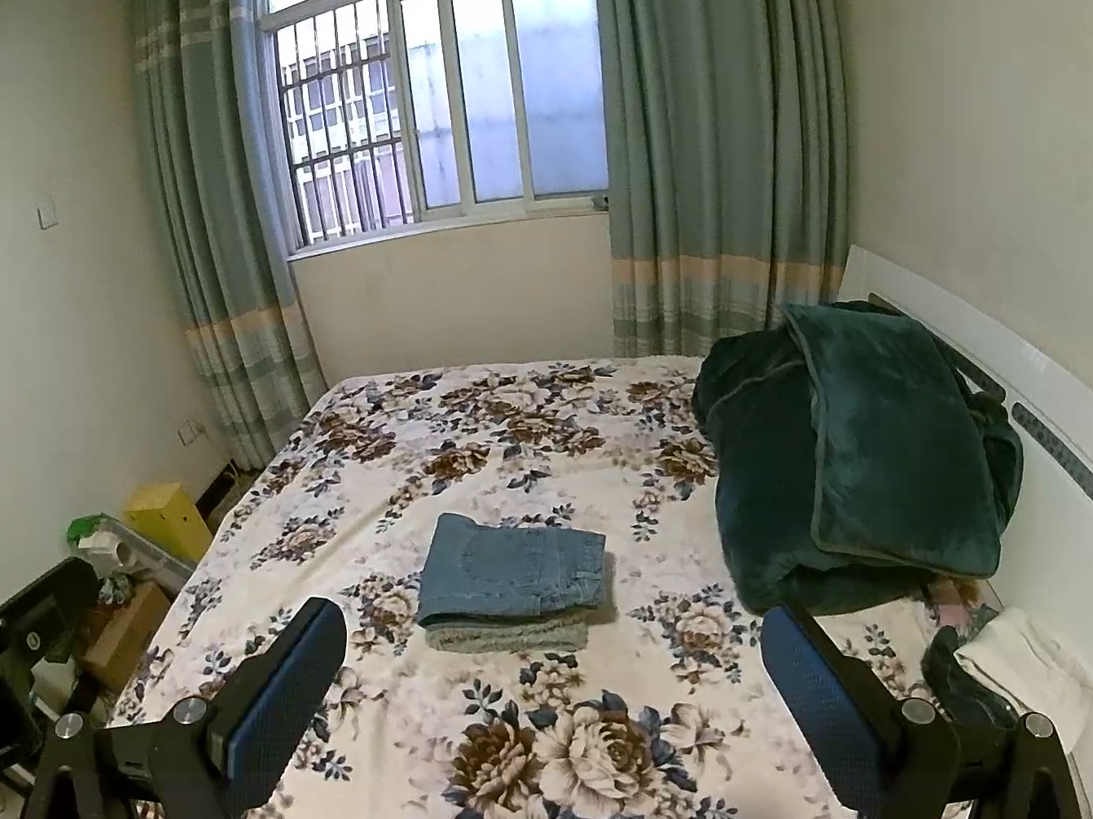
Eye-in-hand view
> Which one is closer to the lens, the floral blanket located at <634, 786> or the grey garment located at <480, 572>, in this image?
It's the floral blanket.
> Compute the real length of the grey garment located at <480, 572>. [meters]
0.313 meters end to end.
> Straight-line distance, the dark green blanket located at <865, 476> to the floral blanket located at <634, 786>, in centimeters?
Roughly 59.4 centimeters in a straight line.
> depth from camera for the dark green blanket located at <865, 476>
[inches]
It's 27.4 inches away.
